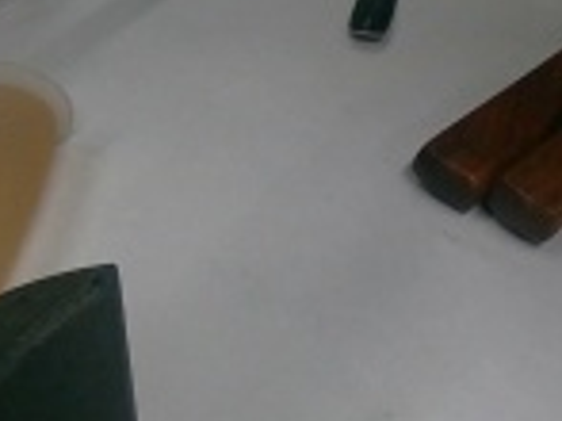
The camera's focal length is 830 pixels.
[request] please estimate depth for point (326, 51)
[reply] 8.2 inches from the camera.
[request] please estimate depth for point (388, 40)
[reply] 8.3 inches from the camera.
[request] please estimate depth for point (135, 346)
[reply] 6.0 inches from the camera.
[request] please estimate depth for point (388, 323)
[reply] 6.1 inches from the camera.
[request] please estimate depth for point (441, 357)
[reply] 5.9 inches from the camera.
